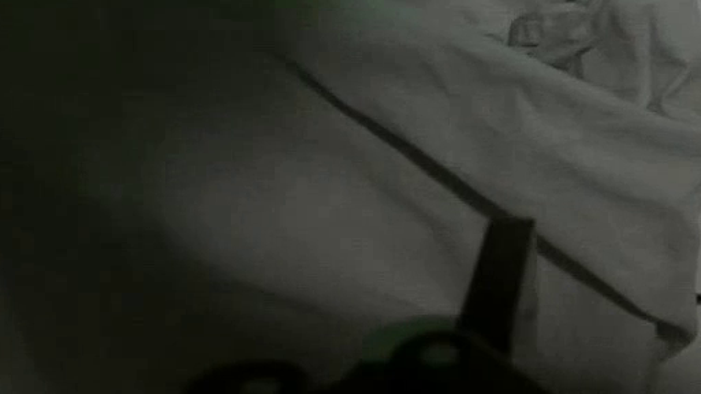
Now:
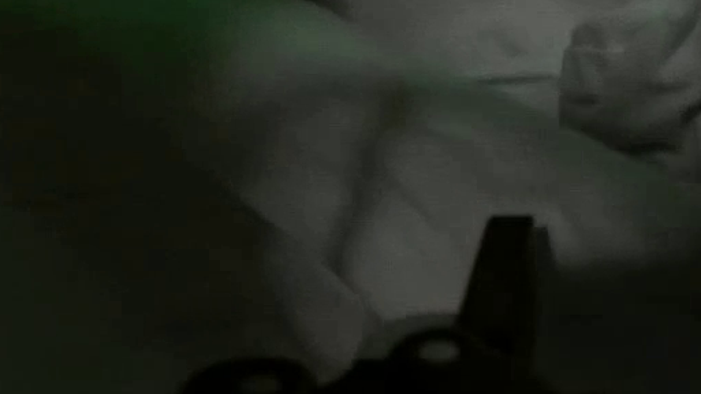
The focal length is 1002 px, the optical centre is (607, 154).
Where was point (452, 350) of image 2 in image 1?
on the gripper
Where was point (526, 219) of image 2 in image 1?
on the gripper
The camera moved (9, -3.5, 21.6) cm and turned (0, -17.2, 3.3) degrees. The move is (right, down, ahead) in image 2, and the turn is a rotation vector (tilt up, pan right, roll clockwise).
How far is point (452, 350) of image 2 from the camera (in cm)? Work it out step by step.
Match in image 1: it moves with the camera, so can't triangulate
Depth ≈ 11.6 cm
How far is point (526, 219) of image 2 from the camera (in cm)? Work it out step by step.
Match in image 1: it moves with the camera, so can't triangulate
Depth ≈ 15.4 cm
